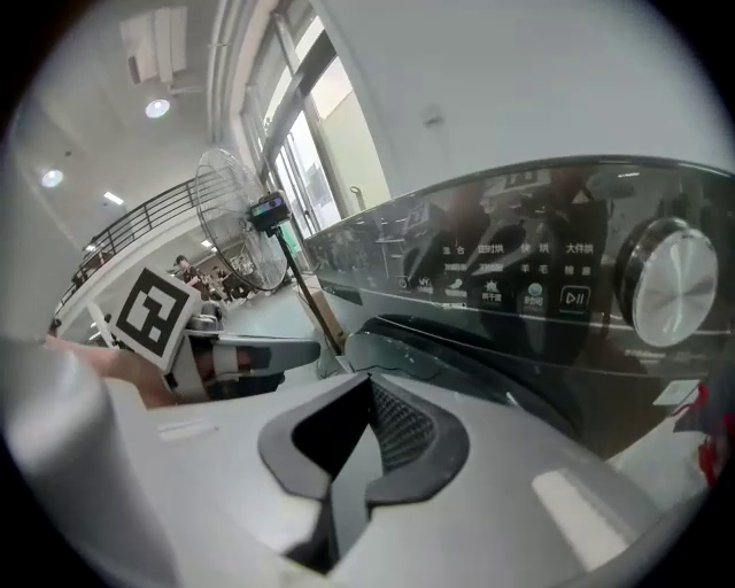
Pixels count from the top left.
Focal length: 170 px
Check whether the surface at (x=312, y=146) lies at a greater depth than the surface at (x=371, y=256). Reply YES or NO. YES
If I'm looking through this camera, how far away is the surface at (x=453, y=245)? ~0.116m
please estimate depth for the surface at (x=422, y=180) ~0.796m
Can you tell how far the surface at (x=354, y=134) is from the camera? ~1.203m
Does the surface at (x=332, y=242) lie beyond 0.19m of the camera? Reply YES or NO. YES
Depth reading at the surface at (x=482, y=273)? ~0.108m
